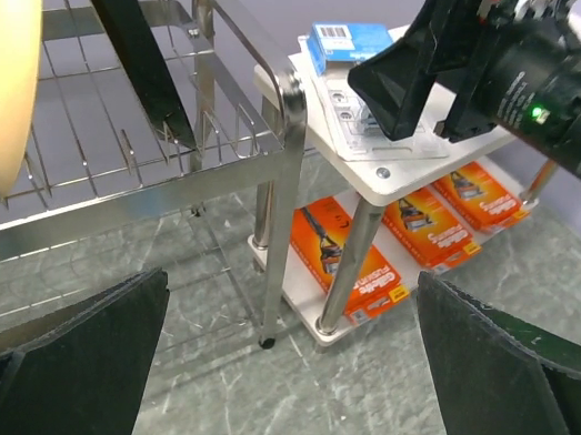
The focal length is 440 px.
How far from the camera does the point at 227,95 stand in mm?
408

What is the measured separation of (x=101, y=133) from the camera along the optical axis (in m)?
0.627

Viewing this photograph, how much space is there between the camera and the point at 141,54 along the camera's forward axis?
0.868ft

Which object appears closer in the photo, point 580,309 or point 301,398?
point 301,398

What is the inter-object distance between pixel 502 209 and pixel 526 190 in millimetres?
84

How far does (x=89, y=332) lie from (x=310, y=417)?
521 millimetres

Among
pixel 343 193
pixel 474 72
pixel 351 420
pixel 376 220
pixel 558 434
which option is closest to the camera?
pixel 558 434

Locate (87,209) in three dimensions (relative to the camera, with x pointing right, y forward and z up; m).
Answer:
(-0.133, 0.289, 0.005)

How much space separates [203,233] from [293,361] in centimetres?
26.0

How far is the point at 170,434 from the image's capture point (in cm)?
53.1

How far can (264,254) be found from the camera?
0.634 m

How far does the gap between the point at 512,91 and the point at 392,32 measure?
0.973 ft

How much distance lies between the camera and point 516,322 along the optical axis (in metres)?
0.095

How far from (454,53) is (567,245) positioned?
27.76 inches

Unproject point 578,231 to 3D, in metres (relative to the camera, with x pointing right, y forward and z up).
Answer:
(0.562, 0.819, -0.027)

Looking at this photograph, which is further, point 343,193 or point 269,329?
point 343,193

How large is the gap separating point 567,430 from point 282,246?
0.388 meters

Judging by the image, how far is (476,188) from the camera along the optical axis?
0.738 m

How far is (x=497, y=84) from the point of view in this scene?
9.98 inches

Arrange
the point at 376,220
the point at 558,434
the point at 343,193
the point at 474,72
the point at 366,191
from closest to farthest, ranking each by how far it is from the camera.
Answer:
the point at 558,434
the point at 474,72
the point at 366,191
the point at 376,220
the point at 343,193

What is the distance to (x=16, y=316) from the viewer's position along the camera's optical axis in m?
0.606

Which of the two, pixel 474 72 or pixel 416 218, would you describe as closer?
pixel 474 72

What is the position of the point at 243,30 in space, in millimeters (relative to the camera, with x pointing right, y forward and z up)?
(-36, 345, 147)
